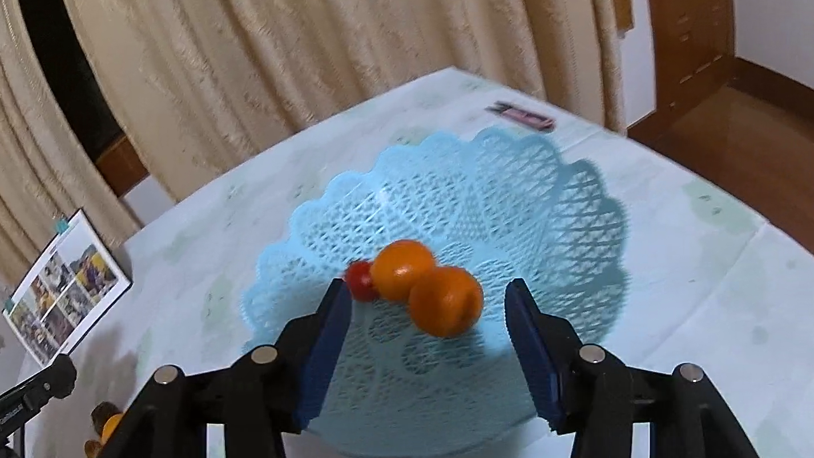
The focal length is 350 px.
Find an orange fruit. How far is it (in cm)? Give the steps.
Location: (446, 300)
Endpoints: (419, 328), (472, 276)
Span in the image = √((472 - 419)² + (328 - 276)²) = 74 px
Physical span ≈ 3.8 cm
Depth = focal length · physical span / span in the image = 350 · 3.8 / 74 = 18.0 cm
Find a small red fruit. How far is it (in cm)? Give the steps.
Location: (357, 277)
Endpoints: (355, 261), (364, 301)
Span in the image = √((364 - 355)² + (301 - 261)²) = 41 px
Physical span ≈ 2.7 cm
Depth = focal length · physical span / span in the image = 350 · 2.7 / 41 = 23.0 cm
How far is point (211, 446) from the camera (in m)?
0.161
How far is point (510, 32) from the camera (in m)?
0.739
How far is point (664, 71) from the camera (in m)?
1.187
